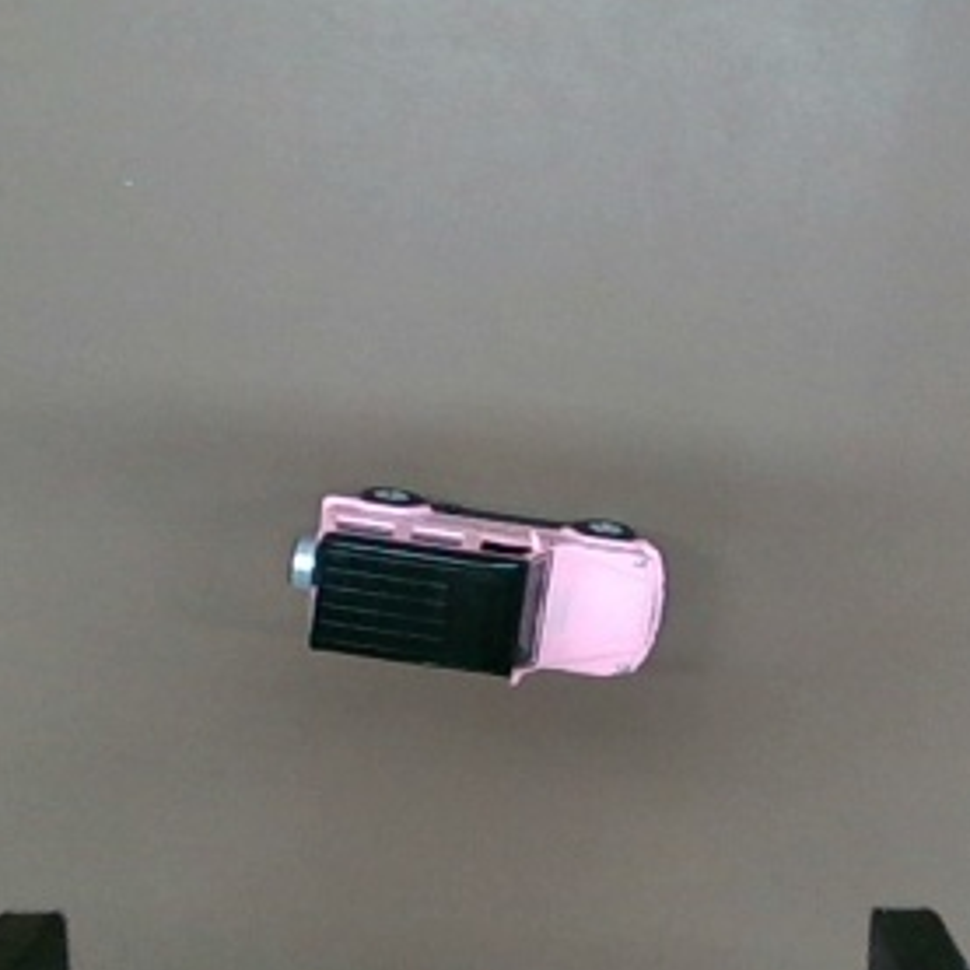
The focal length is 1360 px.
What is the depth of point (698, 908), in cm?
53.4
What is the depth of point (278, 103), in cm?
48.7
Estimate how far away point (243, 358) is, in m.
0.501
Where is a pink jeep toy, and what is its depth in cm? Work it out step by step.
Position in the image: (418, 583)
Endpoints: (292, 559), (659, 615)
Span in the image = √((659 - 292)² + (615 - 559)²) = 371 px
Physical span ≈ 13.0 cm
Distance = focal length · physical span / span in the image = 1360 · 13.0 / 371 = 47.7 cm
